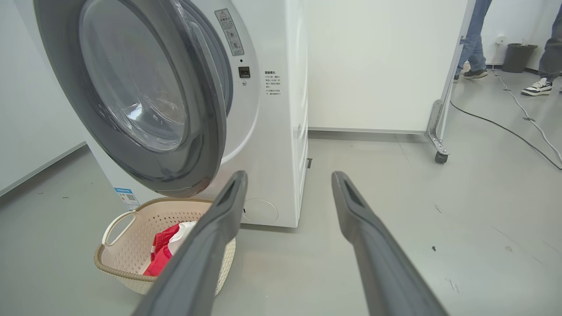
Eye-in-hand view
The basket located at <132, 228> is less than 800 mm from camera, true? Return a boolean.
True
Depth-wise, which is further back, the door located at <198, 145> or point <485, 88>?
Point <485, 88>.
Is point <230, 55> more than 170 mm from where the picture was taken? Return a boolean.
True
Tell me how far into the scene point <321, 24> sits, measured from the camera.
847 mm.
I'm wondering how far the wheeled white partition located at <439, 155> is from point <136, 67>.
1090 mm.
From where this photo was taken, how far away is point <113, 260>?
480 mm.
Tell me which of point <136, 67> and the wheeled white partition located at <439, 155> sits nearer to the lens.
Point <136, 67>.
